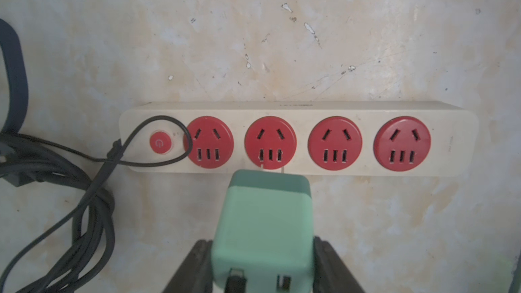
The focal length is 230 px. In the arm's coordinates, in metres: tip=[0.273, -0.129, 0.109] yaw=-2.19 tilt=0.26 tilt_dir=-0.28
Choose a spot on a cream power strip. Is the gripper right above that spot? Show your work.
Cream power strip: pixel (449, 142)
Spot straight below the gripper: (255, 245)
Gap right in the image ≈ 0.126 m
Gap up in the image ≈ 0.020 m
Image right, in the arm's axes = (cos(yaw), sin(yaw)) = (cos(-2.19), sin(-2.19)) = (-0.580, -0.814)
Image up, in the arm's axes = (-sin(yaw), cos(yaw)) = (0.814, -0.580)
Move = gap right * image right + gap up * image up = 0.126 * (-0.580, -0.814) + 0.020 * (0.814, -0.580) = (-0.057, -0.114) m
Goal = tip + move = (0.273, -0.129) + (-0.057, -0.114) = (0.216, -0.243) m
Distance to move = sqrt((-0.057)^2 + (-0.114)^2) = 0.127 m
Lined up (within 0.02 m)? 0.127 >= 0.02, so no
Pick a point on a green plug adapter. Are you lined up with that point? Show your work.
Green plug adapter: pixel (262, 220)
Spot straight below the gripper: (255, 245)
Gap right in the image ≈ 0.003 m
Gap up in the image ≈ 0.013 m
Image right, in the arm's axes = (cos(yaw), sin(yaw)) = (cos(-2.19), sin(-2.19)) = (-0.580, -0.814)
Image up, in the arm's axes = (-sin(yaw), cos(yaw)) = (0.814, -0.580)
Move = gap right * image right + gap up * image up = 0.003 * (-0.580, -0.814) + 0.013 * (0.814, -0.580) = (0.009, -0.010) m
Goal = tip + move = (0.273, -0.129) + (0.009, -0.010) = (0.282, -0.139) m
Distance to move = sqrt(0.009^2 + (-0.010)^2) = 0.013 m
Lined up (within 0.02 m)? 0.013 < 0.02, so yes
